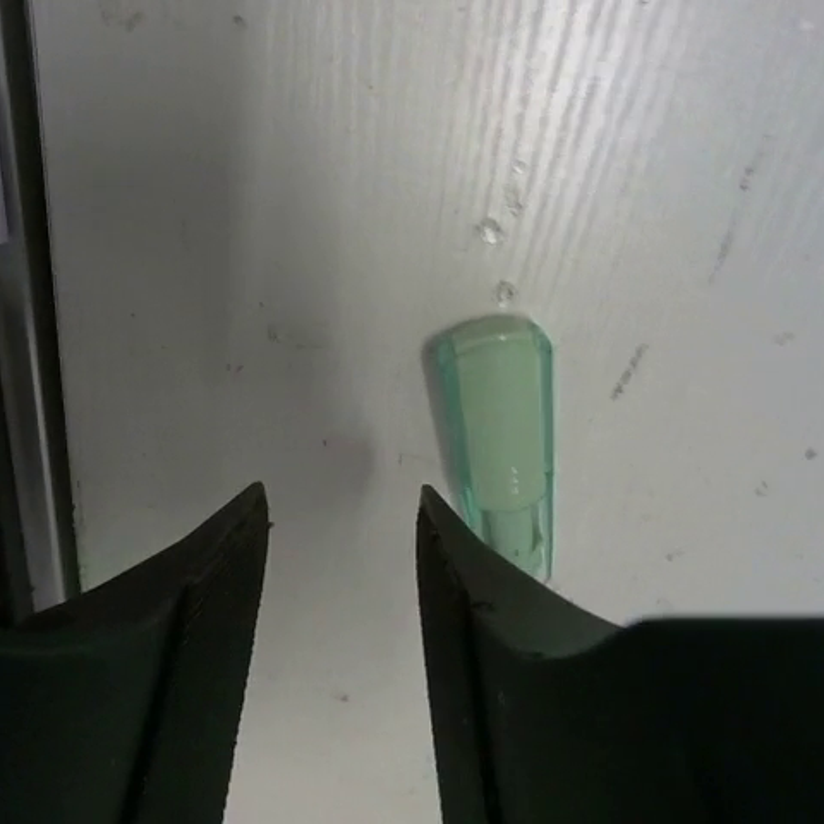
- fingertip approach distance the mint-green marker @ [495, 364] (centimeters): 3
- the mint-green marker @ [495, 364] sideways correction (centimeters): right by 4
